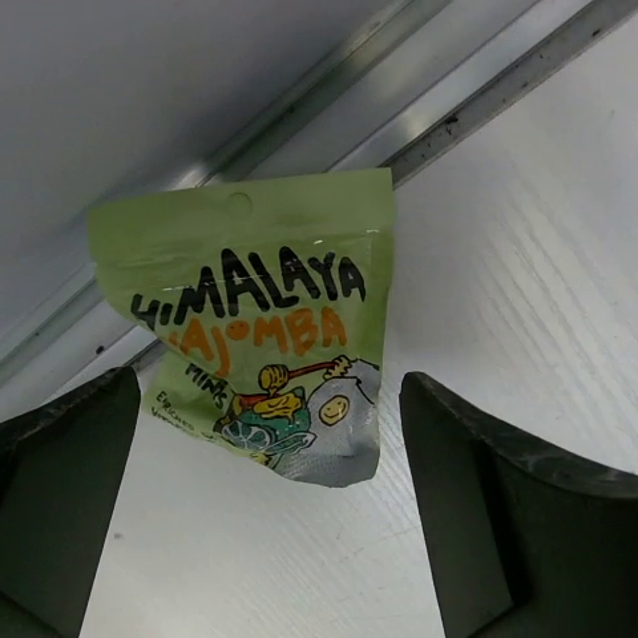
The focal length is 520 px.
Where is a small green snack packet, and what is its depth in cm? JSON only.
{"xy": [258, 278], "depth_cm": 15.1}
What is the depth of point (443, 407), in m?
0.111
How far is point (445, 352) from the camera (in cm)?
15.4
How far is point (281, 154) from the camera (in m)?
0.152
